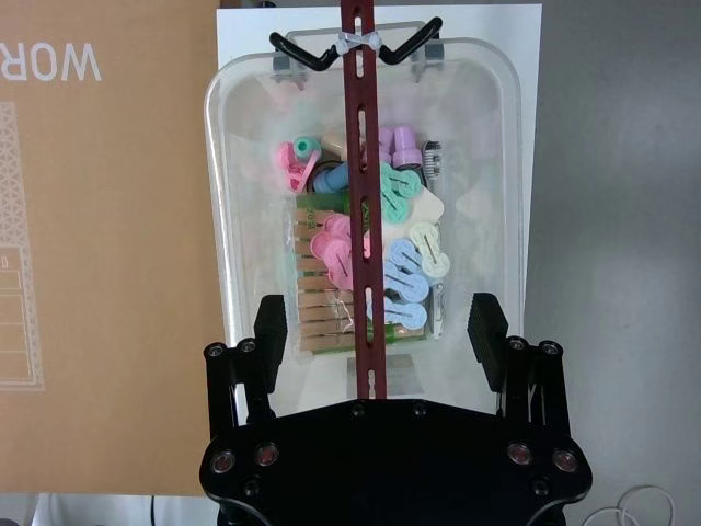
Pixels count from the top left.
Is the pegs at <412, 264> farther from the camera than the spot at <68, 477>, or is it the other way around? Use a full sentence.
When the pegs at <412, 264> and the spot at <68, 477> are compared by camera distance, the farther is the spot at <68, 477>.

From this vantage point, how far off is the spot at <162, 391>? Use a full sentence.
Measured from the camera, the spot at <162, 391> is 506 mm away.

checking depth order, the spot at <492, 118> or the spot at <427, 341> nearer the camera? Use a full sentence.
In this photo, of the spot at <492, 118> and the spot at <427, 341>, the one closer to the camera is the spot at <492, 118>.

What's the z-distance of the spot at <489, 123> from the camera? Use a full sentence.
Relative to the camera, the spot at <489, 123> sits at a depth of 302 mm.

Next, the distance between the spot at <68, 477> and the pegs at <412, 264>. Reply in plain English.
Straight-line distance, the spot at <68, 477> to the pegs at <412, 264>: 492 mm.

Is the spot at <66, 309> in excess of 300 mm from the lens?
yes

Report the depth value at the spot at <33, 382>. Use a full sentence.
The spot at <33, 382> lies at roughly 505 mm from the camera.

